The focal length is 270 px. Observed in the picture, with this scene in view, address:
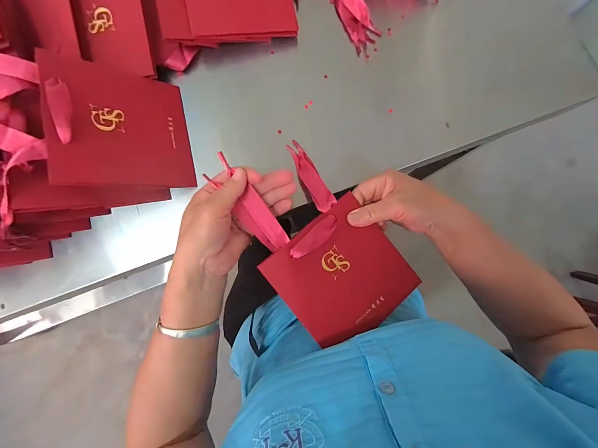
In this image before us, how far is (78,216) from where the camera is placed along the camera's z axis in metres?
0.32

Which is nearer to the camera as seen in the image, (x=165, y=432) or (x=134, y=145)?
(x=165, y=432)

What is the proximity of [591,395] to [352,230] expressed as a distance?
8.85 inches

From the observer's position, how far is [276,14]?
371 mm

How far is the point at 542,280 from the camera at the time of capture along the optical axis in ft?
0.99

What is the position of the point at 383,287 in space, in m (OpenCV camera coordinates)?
(0.097, 0.073, 0.314)

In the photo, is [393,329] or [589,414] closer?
[589,414]

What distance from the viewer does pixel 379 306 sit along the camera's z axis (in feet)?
1.01

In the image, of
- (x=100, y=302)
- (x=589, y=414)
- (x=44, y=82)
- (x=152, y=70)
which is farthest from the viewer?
(x=100, y=302)

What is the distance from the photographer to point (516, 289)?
0.31 metres

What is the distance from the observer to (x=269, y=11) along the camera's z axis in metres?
0.37

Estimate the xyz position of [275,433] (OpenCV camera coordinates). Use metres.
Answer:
(-0.017, 0.156, 0.204)

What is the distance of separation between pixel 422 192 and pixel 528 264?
0.15 m

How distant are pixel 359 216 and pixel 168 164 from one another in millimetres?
236

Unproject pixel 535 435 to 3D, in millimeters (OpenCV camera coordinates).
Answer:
(152, 135, 175)

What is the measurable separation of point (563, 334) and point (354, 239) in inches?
9.54

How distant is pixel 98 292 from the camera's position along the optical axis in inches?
45.38

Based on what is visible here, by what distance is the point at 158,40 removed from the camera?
34.7 centimetres

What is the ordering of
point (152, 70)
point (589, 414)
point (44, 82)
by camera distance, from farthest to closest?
point (152, 70), point (44, 82), point (589, 414)

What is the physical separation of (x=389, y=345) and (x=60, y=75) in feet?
1.37

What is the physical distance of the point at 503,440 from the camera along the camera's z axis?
178 mm

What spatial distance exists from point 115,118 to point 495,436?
43.1cm
